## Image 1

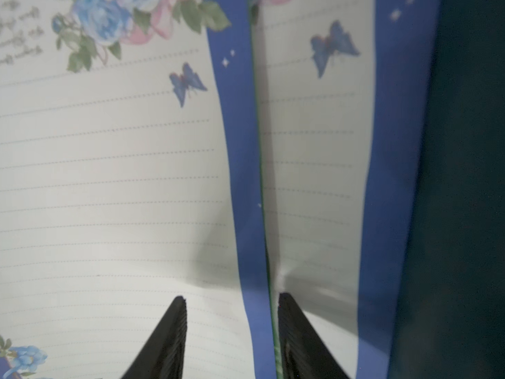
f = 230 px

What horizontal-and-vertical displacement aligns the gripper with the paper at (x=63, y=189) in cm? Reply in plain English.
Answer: Just 7.0 cm to the left and 4.1 cm up.
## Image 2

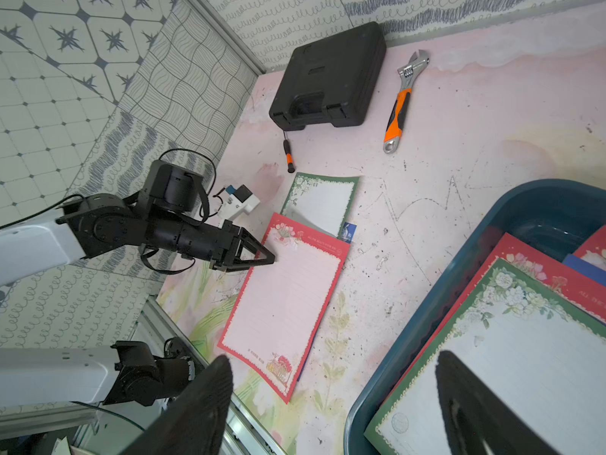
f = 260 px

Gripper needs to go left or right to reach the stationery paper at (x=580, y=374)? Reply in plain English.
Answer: Right.
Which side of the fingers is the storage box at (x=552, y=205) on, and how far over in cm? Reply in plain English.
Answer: Should be 23.1 cm to the right.
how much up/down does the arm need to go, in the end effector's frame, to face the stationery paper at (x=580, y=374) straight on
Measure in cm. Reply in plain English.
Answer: Should be 13.6 cm down.
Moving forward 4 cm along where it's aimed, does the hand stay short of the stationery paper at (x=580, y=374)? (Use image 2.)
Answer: yes
